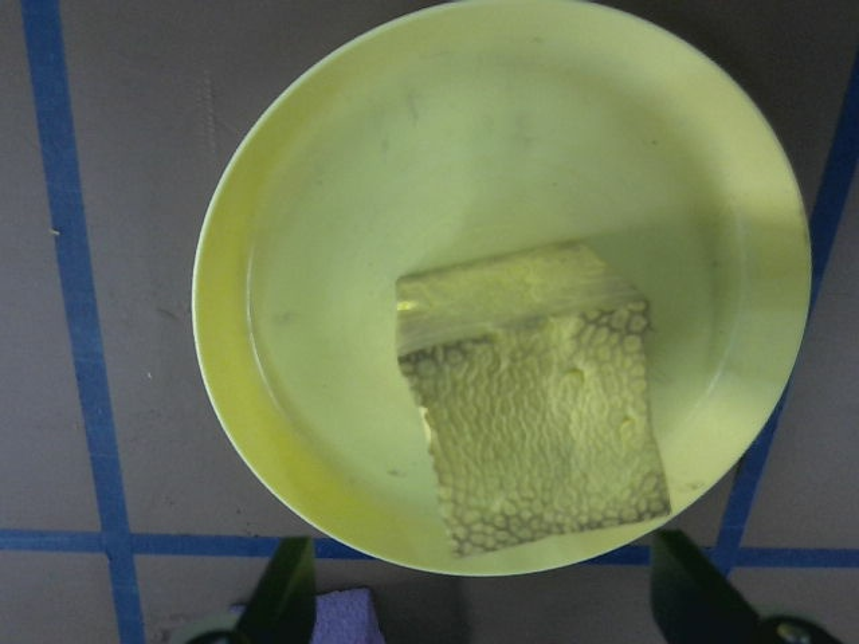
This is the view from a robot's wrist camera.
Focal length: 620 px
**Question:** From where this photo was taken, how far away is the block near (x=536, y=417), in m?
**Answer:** 0.153

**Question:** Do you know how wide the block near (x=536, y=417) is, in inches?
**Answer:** 2.2

